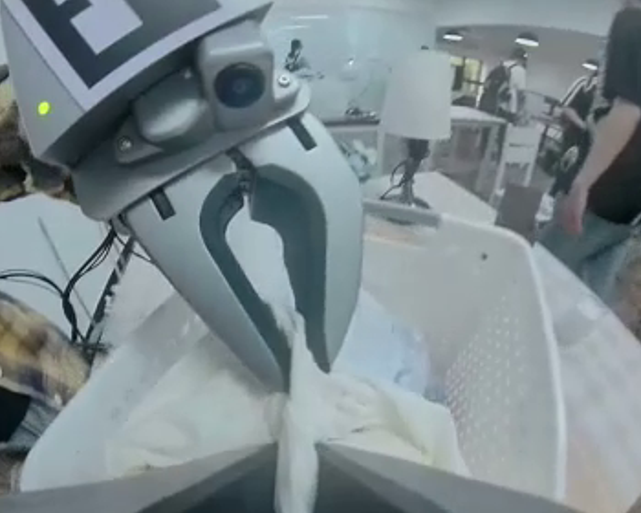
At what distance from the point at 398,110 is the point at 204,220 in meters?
0.574

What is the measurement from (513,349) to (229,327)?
20.8 centimetres

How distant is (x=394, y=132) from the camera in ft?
1.866

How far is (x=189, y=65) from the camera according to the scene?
3.41 inches

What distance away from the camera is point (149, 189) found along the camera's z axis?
9.4 cm

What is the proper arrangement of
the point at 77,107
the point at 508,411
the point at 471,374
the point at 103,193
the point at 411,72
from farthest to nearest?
the point at 411,72, the point at 471,374, the point at 508,411, the point at 103,193, the point at 77,107

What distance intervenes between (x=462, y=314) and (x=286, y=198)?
10.19 inches

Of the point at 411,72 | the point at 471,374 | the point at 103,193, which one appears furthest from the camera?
the point at 411,72

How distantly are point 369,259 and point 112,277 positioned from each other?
1.993m

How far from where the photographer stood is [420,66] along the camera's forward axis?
1.613 feet

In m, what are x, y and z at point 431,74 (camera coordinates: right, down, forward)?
(0.217, -0.361, 0.490)

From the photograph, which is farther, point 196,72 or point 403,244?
point 403,244

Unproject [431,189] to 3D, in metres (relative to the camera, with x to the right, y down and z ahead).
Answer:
(0.340, -0.211, 0.830)

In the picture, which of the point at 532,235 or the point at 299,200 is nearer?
the point at 299,200

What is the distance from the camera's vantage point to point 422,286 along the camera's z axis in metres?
0.302

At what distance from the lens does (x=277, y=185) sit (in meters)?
0.122

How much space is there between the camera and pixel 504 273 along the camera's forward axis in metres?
0.246

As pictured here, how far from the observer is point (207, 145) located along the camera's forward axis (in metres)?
0.101

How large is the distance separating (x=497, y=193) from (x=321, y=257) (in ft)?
6.566

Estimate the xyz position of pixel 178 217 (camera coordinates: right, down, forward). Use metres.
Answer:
(-0.054, -0.016, 0.099)

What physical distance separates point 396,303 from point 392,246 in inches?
2.87

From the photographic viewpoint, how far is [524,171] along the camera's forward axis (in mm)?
1702

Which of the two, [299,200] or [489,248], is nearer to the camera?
[299,200]
